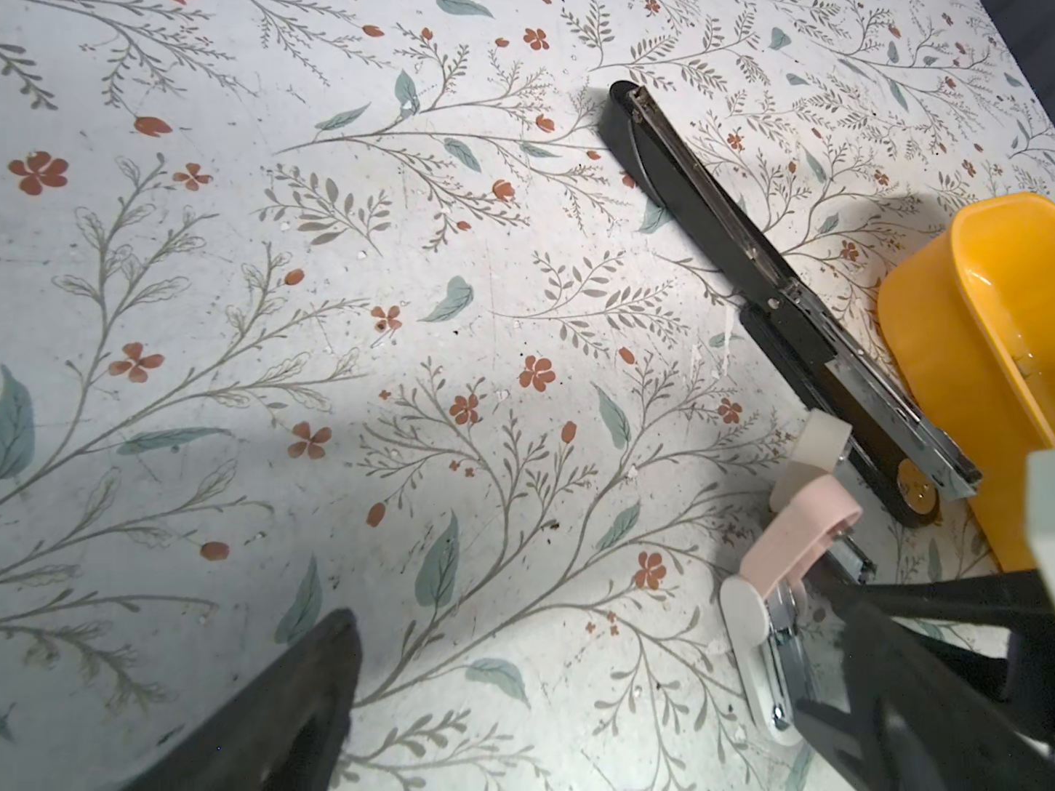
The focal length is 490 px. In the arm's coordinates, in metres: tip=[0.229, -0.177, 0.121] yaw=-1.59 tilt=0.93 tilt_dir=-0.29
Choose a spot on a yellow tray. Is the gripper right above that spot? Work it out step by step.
Yellow tray: pixel (960, 371)
Spot straight below the gripper: (497, 614)
Error right in the image ≈ 0.241 m
Error up in the image ≈ 0.111 m
Image right, in the arm's axes = (cos(yaw), sin(yaw)) = (cos(-1.59), sin(-1.59)) = (-0.019, -1.000)
Image up, in the arm's axes = (-sin(yaw), cos(yaw)) = (1.000, -0.019)
Move = error right × image right + error up × image up = 0.241 × (-0.019, -1.000) + 0.111 × (1.000, -0.019) = (0.106, -0.243) m
Goal = tip + move = (0.229, -0.177) + (0.106, -0.243) = (0.335, -0.420) m
Distance to move = √(0.106² + (-0.243)²) = 0.265 m
Lined up (within 0.02 m)? 0.265 ≥ 0.02, so no
